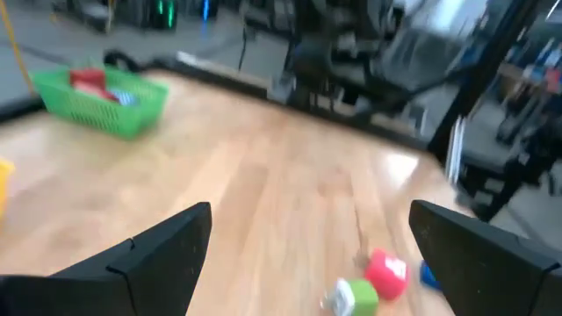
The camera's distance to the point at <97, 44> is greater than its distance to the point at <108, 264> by 317.2 centimetres.
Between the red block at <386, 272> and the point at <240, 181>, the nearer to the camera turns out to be the red block at <386, 272>.
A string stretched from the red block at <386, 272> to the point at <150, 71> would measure 66.4 centimetres.
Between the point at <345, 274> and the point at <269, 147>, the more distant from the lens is the point at <269, 147>.
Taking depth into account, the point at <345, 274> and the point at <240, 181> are 19.1 centimetres apart.
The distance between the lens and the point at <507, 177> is 71.7 centimetres.
